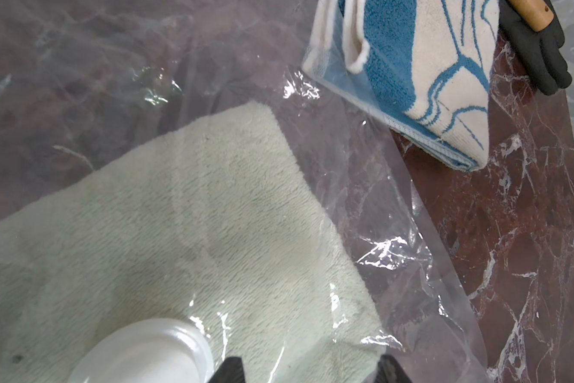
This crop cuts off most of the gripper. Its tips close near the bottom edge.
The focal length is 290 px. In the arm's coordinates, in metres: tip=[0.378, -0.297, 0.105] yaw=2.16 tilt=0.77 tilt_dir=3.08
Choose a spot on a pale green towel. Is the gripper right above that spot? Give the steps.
Pale green towel: pixel (167, 228)
Where the gripper would land: (237, 315)
Error right in the picture ≈ -0.038 m
Error up in the picture ≈ 0.046 m
Picture right, in the arm's axes = (cos(yaw), sin(yaw)) = (cos(2.16), sin(2.16)) = (-0.556, 0.831)
Picture up, in the arm's axes = (-sin(yaw), cos(yaw)) = (-0.831, -0.556)
Move = error right * picture right + error up * picture up = -0.038 * (-0.556, 0.831) + 0.046 * (-0.831, -0.556) = (-0.017, -0.057) m
New position = tip + move = (0.378, -0.297) + (-0.017, -0.057) = (0.361, -0.354) m
Length of the move = sqrt((-0.017)^2 + (-0.057)^2) = 0.059 m
Lined up (within 0.02 m)? 0.059 >= 0.02, so no
